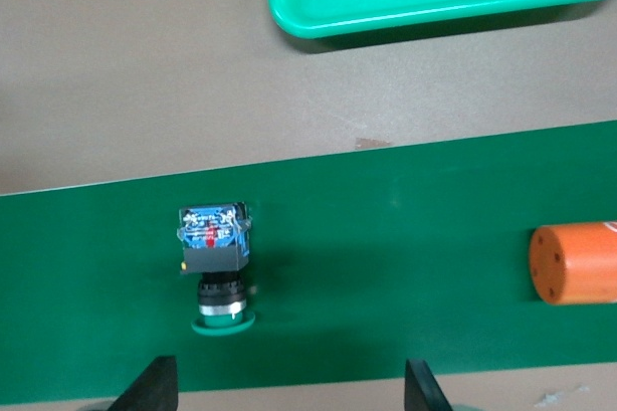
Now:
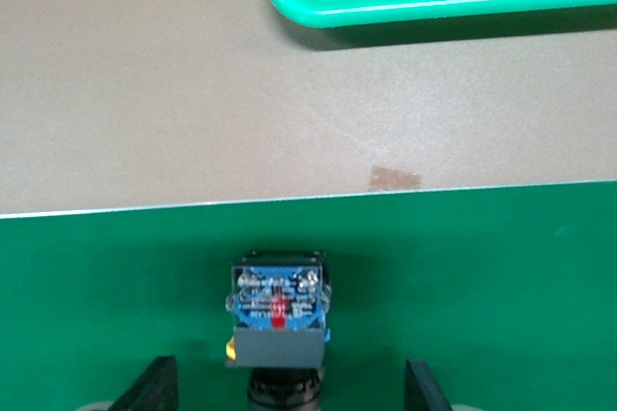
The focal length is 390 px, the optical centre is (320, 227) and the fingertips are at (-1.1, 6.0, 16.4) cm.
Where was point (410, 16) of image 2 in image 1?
[376, 27]
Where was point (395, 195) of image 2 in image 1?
[363, 152]
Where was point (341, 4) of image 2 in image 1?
[326, 20]
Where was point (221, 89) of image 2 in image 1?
[240, 87]
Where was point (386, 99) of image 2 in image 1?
[363, 87]
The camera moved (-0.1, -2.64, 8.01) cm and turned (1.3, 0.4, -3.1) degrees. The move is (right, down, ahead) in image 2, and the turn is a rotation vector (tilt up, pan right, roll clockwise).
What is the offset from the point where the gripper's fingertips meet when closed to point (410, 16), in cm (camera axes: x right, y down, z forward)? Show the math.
In image 1: (376, 27)
Lens distortion: small
Without the rotation = (376, 27) rotated by (-1.3, -0.4, 3.1) degrees = (383, 41)
Shift in x = 383 − 410 = -27 px
Pixels from centre = 383 − 320 = 63 px
Depth = (focal length × move right − pixels from centre × move ahead) / shift = (390 × (-0.1) − 63 × 8.01) / (-27) = (-39 − 504.63) / (-27) = -543.63 / (-27) = 20.1 cm
Right of the camera = (x − centre x) × depth / focal length = (410 − 320) × 20.1 / 390 = 4.6 cm
Down from the camera = (y − centre y) × depth / focal length = (16 − 227) × 20.1 / 390 = -10.9 cm
Offset = (right, down, depth) − fingertips = (4.6, -10.9, 20.1) − (-1.1, 6.0, 16.4) = (5.7, -16.9, 3.7) cm
Between the fingers? no
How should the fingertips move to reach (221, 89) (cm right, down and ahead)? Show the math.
In image 1: (240, 87)
Lens distortion: small
Without the rotation = (240, 87) rotated by (-1.3, -0.4, 3.1) degrees = (245, 93)
Shift in x = 245 − 221 = 24 px
Pixels from centre = 245 − 320 = -75 px
Depth = (focal length × move right − pixels from centre × move ahead) / shift = (390 × (-0.1) − (-75) × 8.01) / 24 = (-39 − (-600.75)) / 24 = 561.75 / 24 = 23.4 cm
Right of the camera = (x − centre x) × depth / focal length = (221 − 320) × 23.4 / 390 = -5.9 cm
Down from the camera = (y − centre y) × depth / focal length = (89 − 227) × 23.4 / 390 = -8.3 cm
Offset = (right, down, depth) − fingertips = (-5.9, -8.3, 23.4) − (-1.1, 6.0, 16.4) = (-4.8, -14.3, 7.0) cm
Between the fingers? no
